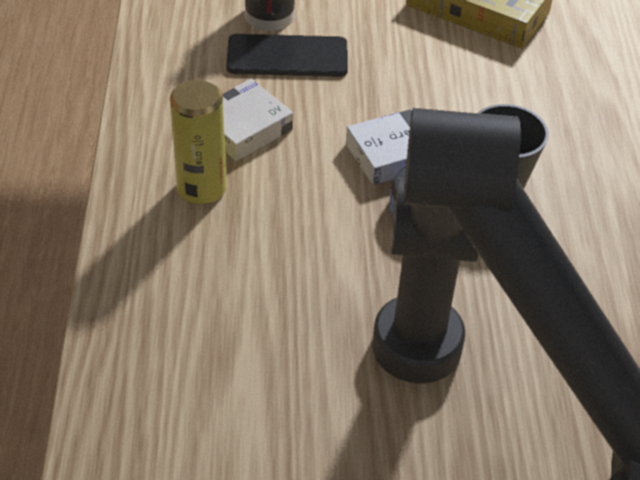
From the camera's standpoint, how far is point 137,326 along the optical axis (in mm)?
1137

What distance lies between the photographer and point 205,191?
1.229 meters

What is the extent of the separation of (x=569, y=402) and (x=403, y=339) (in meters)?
0.166

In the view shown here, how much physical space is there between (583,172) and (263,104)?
364 millimetres

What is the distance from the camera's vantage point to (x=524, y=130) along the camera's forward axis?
1265mm

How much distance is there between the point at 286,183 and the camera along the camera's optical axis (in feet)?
4.178

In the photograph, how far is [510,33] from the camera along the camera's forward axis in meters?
1.435

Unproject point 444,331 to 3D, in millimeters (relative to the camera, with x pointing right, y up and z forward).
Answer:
(115, -85, 1087)

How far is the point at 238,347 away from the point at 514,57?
0.547 meters

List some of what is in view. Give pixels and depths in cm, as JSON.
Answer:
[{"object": "box", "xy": [252, 119], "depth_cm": 130.0}]

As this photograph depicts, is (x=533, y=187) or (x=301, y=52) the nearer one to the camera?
(x=533, y=187)

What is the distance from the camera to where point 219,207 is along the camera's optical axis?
1246mm

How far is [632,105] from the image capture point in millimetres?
1379

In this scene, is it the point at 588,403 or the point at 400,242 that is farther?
the point at 400,242

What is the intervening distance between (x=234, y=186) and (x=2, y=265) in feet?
4.078

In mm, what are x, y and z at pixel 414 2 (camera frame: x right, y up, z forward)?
(119, 300, 1482)

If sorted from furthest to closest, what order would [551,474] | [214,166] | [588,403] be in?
[214,166]
[551,474]
[588,403]

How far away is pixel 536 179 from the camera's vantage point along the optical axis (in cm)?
129.1
